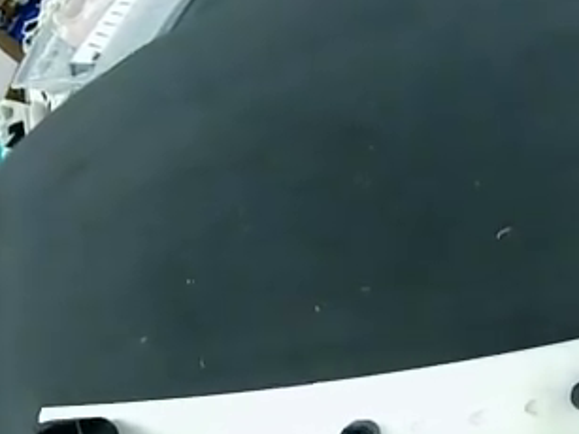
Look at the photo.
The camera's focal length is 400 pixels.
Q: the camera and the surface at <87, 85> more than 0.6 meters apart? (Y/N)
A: N
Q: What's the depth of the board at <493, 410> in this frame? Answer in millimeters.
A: Approximately 106 millimeters.
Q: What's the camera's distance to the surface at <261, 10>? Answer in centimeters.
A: Its depth is about 22.7 centimeters.
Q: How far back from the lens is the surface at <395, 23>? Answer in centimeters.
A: It's roughly 18.6 centimeters from the lens.
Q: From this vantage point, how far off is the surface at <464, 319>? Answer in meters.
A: I'd estimate 0.128 meters.
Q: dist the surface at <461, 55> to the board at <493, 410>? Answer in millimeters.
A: 154 millimeters
